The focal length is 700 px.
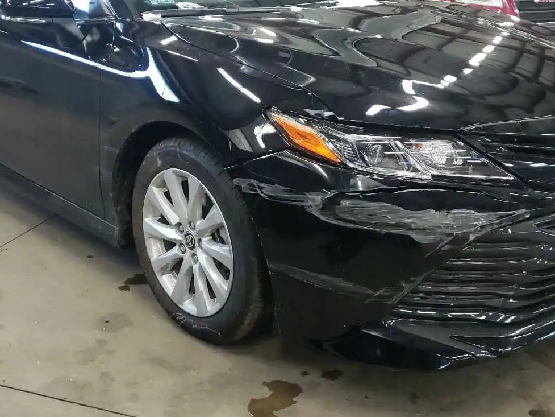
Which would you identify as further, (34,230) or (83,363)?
(34,230)

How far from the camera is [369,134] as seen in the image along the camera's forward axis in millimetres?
1651

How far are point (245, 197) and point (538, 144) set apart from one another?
71cm

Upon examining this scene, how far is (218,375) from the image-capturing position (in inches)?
78.4

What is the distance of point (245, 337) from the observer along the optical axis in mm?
2018

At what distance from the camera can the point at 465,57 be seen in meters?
1.94

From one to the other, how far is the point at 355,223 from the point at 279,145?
0.27 meters

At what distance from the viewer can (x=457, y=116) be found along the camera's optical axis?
1.66 metres

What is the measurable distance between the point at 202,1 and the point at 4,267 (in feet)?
4.08

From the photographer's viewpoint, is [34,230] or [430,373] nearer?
[430,373]

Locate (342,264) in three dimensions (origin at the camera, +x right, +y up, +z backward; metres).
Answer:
(0.15, -0.13, -1.66)

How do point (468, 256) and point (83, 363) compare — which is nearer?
point (468, 256)

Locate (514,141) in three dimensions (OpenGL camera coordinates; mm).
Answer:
(553, 156, -1655)

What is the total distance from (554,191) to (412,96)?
39 cm

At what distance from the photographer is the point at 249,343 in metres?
2.12

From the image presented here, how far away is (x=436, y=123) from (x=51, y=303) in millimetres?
1452

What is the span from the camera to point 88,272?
2594 mm

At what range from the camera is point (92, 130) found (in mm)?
2194

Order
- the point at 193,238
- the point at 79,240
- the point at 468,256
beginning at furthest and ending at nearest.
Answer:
the point at 79,240 > the point at 193,238 > the point at 468,256

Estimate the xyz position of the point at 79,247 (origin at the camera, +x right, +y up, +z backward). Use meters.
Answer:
(-0.80, -0.16, -2.79)

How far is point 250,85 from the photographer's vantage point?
1768mm

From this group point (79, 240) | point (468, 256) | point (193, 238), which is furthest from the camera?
point (79, 240)

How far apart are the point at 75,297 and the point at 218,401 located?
792 mm
